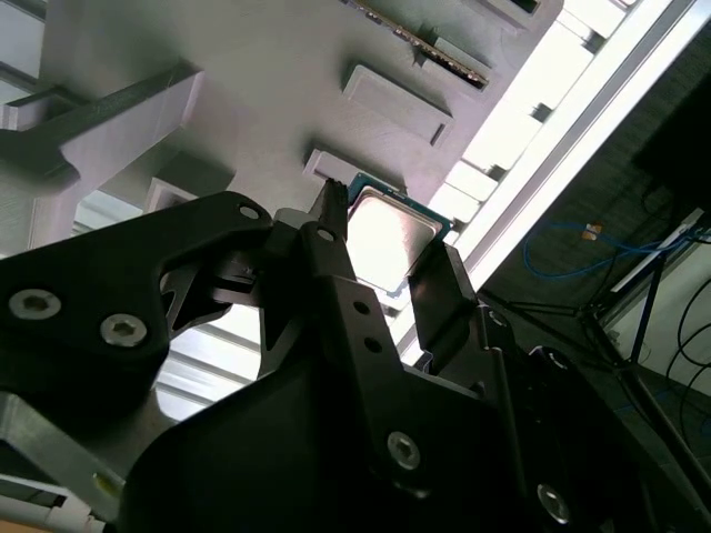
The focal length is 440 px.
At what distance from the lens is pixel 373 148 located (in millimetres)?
245

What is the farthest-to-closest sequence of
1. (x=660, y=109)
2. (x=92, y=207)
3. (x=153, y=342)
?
(x=660, y=109) > (x=92, y=207) > (x=153, y=342)

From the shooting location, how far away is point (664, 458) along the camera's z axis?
1810 mm

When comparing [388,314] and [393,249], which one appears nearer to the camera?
[393,249]

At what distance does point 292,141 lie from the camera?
244 mm

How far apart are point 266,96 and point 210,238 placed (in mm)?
157

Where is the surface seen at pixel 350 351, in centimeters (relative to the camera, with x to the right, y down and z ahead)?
(-0.1, 1.6, 8.0)

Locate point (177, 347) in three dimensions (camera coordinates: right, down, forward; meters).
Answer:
(-0.137, 0.065, 0.340)

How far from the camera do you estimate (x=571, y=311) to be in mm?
1264

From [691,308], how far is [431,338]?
4.625 ft

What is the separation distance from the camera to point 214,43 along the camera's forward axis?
21.8cm

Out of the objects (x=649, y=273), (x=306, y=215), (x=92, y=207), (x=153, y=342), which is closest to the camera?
(x=153, y=342)

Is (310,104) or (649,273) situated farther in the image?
(649,273)

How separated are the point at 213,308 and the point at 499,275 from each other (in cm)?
130.3

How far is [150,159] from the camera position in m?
0.252

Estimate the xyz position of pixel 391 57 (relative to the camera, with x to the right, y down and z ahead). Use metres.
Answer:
(0.019, -0.103, 0.220)

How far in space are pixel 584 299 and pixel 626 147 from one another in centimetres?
48.5

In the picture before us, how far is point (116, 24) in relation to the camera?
0.702 feet

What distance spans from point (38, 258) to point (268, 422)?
0.048 meters

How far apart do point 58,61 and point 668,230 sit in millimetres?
1377

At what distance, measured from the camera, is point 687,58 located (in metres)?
0.989

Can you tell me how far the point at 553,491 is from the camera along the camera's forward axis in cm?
7.2

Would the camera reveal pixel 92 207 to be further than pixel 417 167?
Yes
